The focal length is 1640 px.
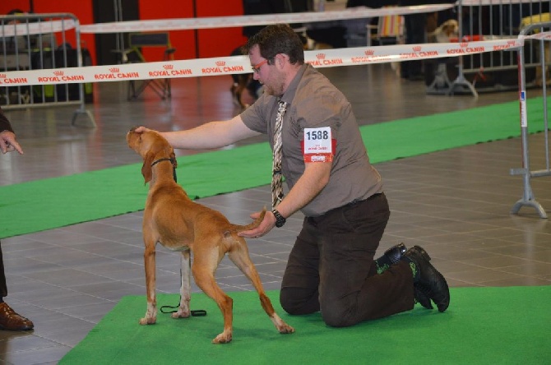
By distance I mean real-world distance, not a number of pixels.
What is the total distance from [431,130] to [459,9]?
5679 millimetres

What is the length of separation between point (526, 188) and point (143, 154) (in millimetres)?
4635

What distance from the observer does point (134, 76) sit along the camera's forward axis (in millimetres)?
13885

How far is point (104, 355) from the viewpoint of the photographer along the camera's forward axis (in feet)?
24.5

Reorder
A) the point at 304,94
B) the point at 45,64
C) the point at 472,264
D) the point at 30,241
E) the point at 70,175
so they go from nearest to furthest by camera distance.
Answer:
the point at 304,94 < the point at 472,264 < the point at 30,241 < the point at 70,175 < the point at 45,64

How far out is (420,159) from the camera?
16.8 meters

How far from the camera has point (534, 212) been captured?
12.3 meters

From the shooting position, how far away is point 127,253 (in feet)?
36.2

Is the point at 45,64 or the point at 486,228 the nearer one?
the point at 486,228

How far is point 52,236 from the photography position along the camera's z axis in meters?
12.0

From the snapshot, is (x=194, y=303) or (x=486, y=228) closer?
(x=194, y=303)

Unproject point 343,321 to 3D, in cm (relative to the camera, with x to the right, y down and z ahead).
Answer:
(33, 68, 799)

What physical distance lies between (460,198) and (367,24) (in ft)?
92.0

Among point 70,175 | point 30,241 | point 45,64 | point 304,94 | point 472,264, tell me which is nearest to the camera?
point 304,94

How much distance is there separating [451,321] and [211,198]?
19.7 ft

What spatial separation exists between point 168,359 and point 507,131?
12559 mm

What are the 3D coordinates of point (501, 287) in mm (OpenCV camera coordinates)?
(1246, 579, 9078)

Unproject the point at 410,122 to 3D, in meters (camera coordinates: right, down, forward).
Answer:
(1.75, -0.78, 21.27)

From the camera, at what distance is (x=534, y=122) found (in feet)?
66.2

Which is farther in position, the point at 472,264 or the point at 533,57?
the point at 533,57

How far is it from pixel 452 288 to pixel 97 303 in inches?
77.8

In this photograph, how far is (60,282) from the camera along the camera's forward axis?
9.92 metres

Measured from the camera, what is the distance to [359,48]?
15046mm
